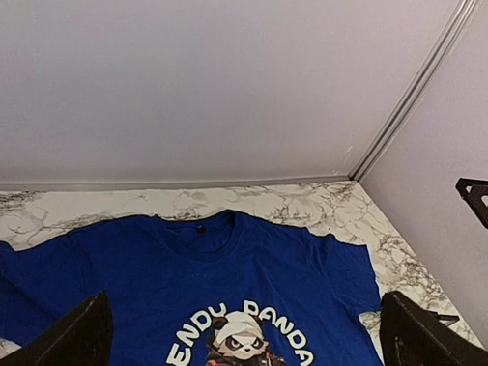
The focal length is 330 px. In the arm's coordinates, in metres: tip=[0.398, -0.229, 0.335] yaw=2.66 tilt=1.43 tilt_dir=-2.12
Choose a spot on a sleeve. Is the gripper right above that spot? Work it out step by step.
Sleeve: at (43, 282)
Where the gripper would land: below the picture
Offset right in the picture: about -0.139 m
Offset up in the picture: about 0.137 m
Picture right, in the arm's axes = (cos(yaw), sin(yaw)) = (cos(2.66), sin(2.66)) = (-0.886, 0.463)
Picture up, in the arm's axes = (-sin(yaw), cos(yaw)) = (-0.463, -0.886)
Move = offset right * picture right + offset up * picture up = -0.139 * (-0.886, 0.463) + 0.137 * (-0.463, -0.886) = (0.060, -0.186) m
Goal = tip + move = (0.398, -0.229) + (0.060, -0.186) = (0.458, -0.415) m
Length of the move = sqrt(0.060^2 + (-0.186)^2) = 0.195 m
Lined up (within 0.02 m)? 0.195 >= 0.02, so no
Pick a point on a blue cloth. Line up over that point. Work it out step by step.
Blue cloth: at (193, 287)
Where the gripper would land: below the picture
Offset right in the picture: about 0.060 m
Offset up in the picture: about 0.210 m
Picture right, in the arm's axes = (cos(yaw), sin(yaw)) = (cos(2.66), sin(2.66)) = (-0.886, 0.463)
Picture up, in the arm's axes = (-sin(yaw), cos(yaw)) = (-0.463, -0.886)
Move = offset right * picture right + offset up * picture up = 0.060 * (-0.886, 0.463) + 0.210 * (-0.463, -0.886) = (-0.150, -0.158) m
Goal = tip + move = (0.398, -0.229) + (-0.150, -0.158) = (0.248, -0.387) m
Length of the move = sqrt((-0.150)^2 + (-0.158)^2) = 0.218 m
Lined up already (within 0.02 m)? 0.218 >= 0.02, so no
